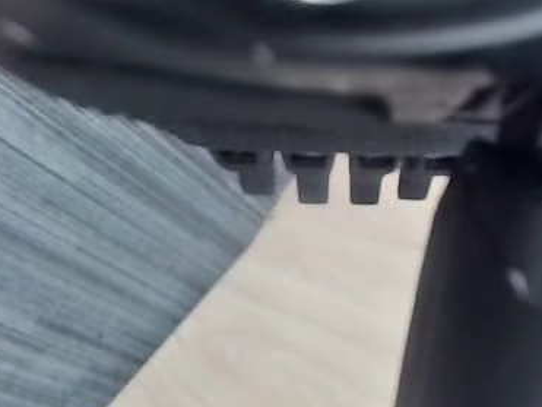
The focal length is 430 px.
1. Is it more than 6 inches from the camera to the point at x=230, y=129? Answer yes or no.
No.
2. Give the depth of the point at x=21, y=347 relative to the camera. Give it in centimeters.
The point at x=21, y=347 sits about 63.0 centimeters away.
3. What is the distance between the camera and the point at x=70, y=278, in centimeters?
Maybe 65.1 centimeters.
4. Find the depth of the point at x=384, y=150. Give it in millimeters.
The point at x=384, y=150 sits about 71 millimeters away.
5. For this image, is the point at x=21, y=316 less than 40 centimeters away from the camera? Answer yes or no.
No.
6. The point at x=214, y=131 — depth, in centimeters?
About 7.0 centimeters.
